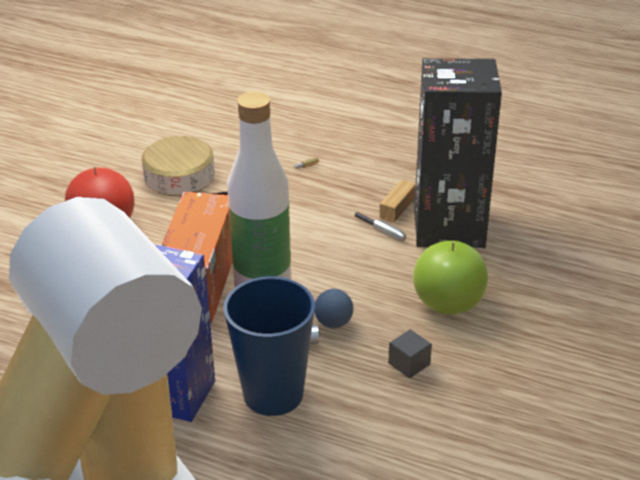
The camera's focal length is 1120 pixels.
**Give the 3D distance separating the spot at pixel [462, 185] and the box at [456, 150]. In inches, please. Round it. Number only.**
2

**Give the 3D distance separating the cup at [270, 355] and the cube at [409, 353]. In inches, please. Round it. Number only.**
6

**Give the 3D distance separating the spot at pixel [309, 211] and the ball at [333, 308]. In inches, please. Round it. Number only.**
8

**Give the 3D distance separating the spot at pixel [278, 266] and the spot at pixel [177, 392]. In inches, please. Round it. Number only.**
7

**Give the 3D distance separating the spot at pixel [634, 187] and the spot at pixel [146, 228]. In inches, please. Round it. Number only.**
23

